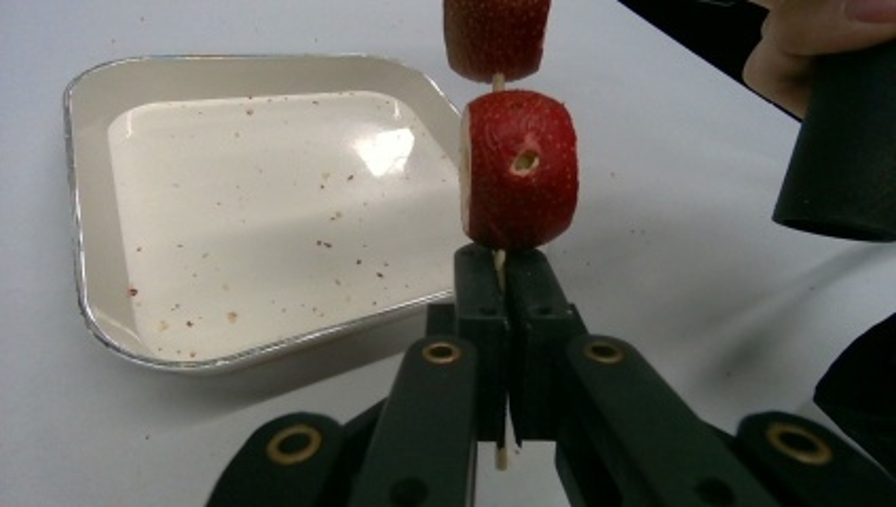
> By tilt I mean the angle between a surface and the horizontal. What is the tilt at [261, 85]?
68 degrees
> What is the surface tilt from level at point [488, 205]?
86 degrees
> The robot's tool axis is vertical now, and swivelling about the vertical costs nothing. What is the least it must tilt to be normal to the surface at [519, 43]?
79 degrees
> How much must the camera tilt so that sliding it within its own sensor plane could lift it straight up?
46 degrees
